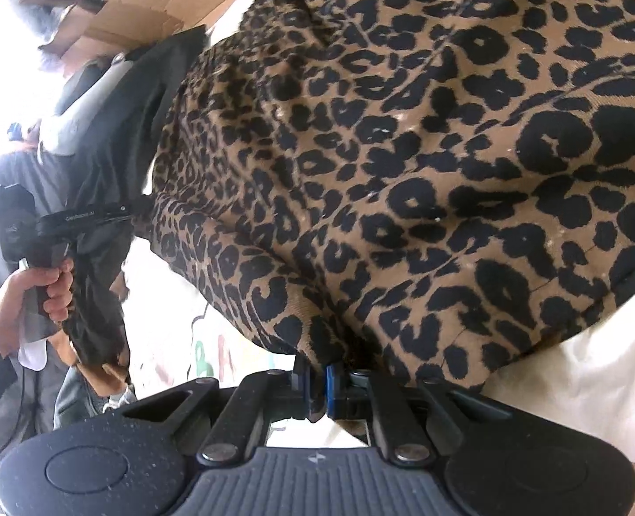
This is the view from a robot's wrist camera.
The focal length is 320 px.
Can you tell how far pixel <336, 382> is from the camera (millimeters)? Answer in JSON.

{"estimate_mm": 96}

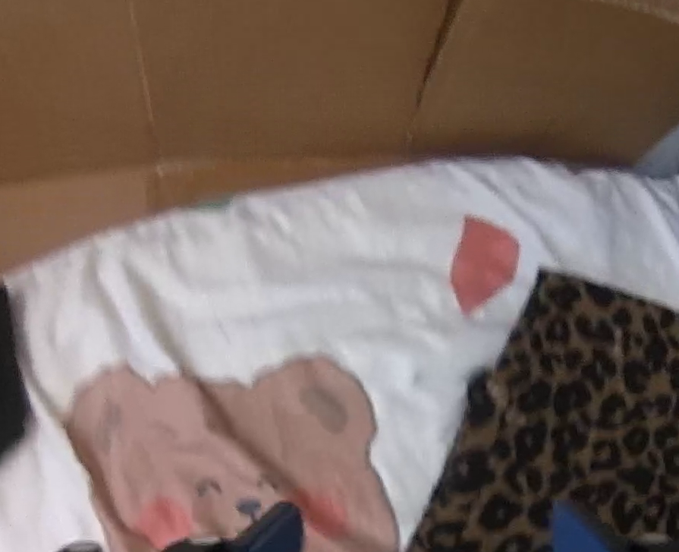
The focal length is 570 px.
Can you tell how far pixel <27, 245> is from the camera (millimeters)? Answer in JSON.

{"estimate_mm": 424}

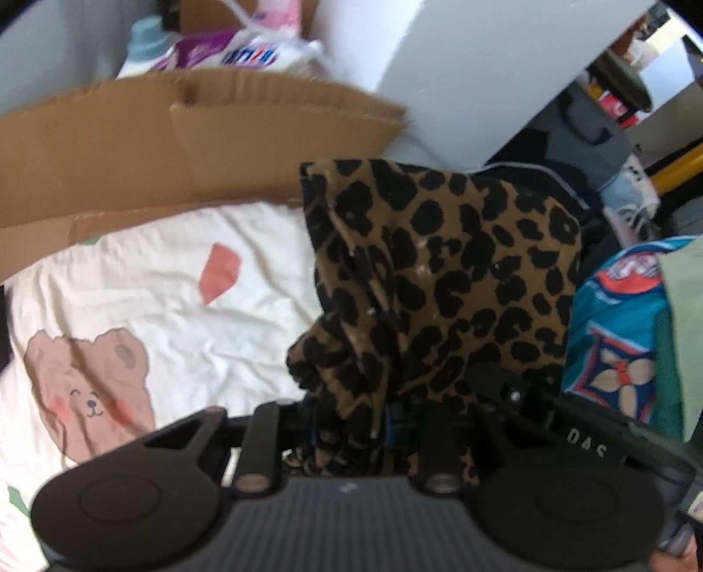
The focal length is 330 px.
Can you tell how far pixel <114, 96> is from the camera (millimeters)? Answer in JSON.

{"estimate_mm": 207}

